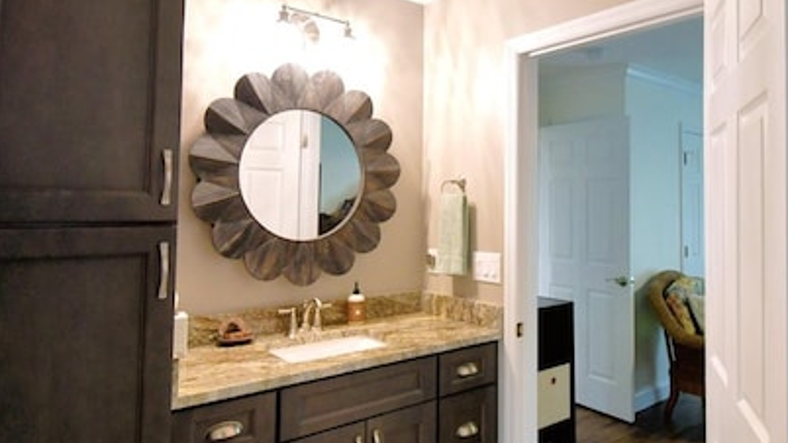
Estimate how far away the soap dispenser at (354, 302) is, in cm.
232.6
